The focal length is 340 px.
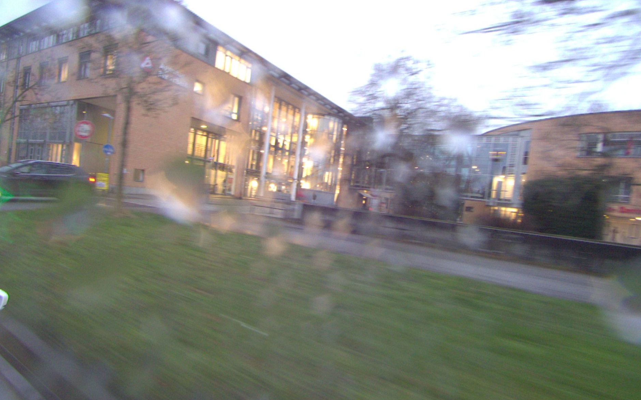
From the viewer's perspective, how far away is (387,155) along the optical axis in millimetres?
18251

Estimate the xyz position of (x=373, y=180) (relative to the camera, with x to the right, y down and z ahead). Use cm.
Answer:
(341, -118, 2148)

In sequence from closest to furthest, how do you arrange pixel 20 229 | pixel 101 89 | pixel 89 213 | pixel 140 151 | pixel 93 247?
1. pixel 93 247
2. pixel 20 229
3. pixel 89 213
4. pixel 101 89
5. pixel 140 151

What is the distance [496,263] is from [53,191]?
13467 millimetres

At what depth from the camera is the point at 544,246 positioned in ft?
32.4

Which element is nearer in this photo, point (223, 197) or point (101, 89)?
point (101, 89)

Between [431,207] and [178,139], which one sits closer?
[431,207]

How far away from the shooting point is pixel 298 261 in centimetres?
665

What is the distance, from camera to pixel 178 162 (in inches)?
1061

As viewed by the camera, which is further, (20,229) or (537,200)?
(537,200)

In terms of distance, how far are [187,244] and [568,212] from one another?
615 inches

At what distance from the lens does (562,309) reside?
474cm

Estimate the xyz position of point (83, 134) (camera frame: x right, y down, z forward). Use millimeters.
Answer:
(-7608, -2023, 10906)

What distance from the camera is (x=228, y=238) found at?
832 cm

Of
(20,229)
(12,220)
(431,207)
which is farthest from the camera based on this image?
(431,207)

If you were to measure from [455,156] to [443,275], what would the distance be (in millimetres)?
8189

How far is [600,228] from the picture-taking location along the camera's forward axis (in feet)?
46.7

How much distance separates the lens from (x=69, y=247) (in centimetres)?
608

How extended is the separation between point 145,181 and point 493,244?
23.4 meters

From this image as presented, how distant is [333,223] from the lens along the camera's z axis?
1370 centimetres

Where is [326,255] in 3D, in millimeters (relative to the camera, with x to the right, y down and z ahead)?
(140, 1196, 7422)

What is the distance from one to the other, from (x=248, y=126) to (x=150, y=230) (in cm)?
2584

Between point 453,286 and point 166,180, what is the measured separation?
82.8ft
